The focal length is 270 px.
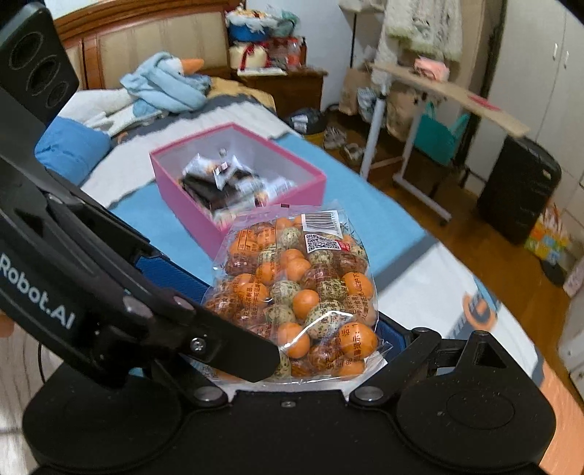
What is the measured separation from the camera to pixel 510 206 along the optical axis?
1048mm

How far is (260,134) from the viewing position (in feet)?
2.507

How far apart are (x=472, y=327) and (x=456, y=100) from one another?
681 millimetres

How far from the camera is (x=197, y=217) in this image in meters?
0.381

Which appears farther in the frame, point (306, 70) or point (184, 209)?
point (306, 70)

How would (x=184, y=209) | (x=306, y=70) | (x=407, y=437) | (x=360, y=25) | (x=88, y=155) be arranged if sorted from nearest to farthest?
(x=407, y=437) < (x=184, y=209) < (x=88, y=155) < (x=306, y=70) < (x=360, y=25)

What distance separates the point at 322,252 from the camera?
0.468ft

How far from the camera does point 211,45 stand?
1004mm

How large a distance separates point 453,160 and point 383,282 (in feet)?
4.762

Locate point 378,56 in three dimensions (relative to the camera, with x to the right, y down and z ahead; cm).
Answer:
(47.6, -101.3, 106.9)

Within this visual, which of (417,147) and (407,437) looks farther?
(417,147)

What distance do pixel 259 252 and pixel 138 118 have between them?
968mm

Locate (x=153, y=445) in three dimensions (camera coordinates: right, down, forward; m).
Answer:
(-0.024, 0.035, 0.035)

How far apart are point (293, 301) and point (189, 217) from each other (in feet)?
1.143

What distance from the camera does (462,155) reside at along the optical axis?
1.337 meters

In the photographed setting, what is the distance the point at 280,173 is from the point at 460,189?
1.447m

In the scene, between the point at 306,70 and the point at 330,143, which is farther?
the point at 330,143

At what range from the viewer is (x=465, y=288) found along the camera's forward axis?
0.412 metres

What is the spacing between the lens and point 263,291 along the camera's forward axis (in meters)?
0.133

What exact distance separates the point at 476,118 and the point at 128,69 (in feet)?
6.010

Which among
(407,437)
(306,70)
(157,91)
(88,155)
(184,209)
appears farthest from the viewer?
(306,70)

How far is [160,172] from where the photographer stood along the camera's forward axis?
1.447 ft

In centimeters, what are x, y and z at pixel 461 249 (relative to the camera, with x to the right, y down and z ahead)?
(81.5, -1.3, 107.7)
